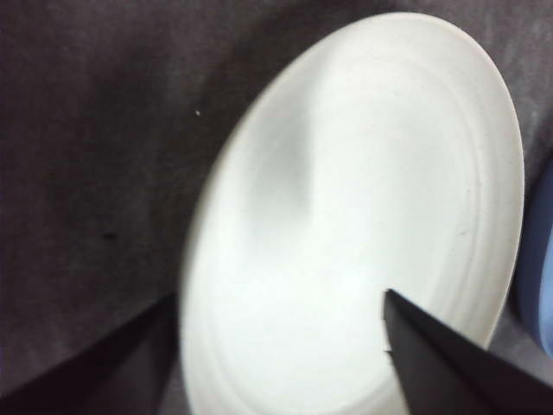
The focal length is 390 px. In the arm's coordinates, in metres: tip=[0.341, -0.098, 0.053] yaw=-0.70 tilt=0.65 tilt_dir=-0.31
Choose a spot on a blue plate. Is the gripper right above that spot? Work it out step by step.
Blue plate: pixel (534, 271)
Spot straight below the gripper: (244, 280)
Gap right in the picture ≈ 0.216 m
Gap up in the picture ≈ -0.033 m (measured in the arm's xy plane; from this camera angle, the point appears above the landing spot)
Picture right, in the arm's axes = (cos(yaw), sin(yaw)) = (cos(-0.70), sin(-0.70)) = (0.765, -0.644)
Picture up, in the arm's axes = (-sin(yaw), cos(yaw)) = (0.644, 0.765)
Move = gap right × picture right + gap up × picture up = 0.216 × (0.765, -0.644) + (-0.033) × (0.644, 0.765) = (0.144, -0.164) m
Goal = tip + move = (0.341, -0.098) + (0.144, -0.164) = (0.485, -0.262) m
Distance to move = √(0.144² + (-0.164)²) = 0.218 m
Lined up (within 0.02 m)? 0.218 ≥ 0.02, so no
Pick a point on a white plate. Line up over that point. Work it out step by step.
White plate: pixel (367, 177)
Spot straight below the gripper: (244, 280)
Gap right in the picture ≈ 0.063 m
Gap up in the picture ≈ 0.036 m
Picture right, in the arm's axes = (cos(yaw), sin(yaw)) = (cos(-0.70), sin(-0.70)) = (0.765, -0.644)
Picture up, in the arm's axes = (-sin(yaw), cos(yaw)) = (0.644, 0.765)
Move = gap right × picture right + gap up × picture up = 0.063 × (0.765, -0.644) + 0.036 × (0.644, 0.765) = (0.071, -0.013) m
Goal = tip + move = (0.341, -0.098) + (0.071, -0.013) = (0.412, -0.111) m
Distance to move = √(0.071² + (-0.013)²) = 0.072 m
Lined up to begin with (within 0.02 m)? 0.072 ≥ 0.02, so no
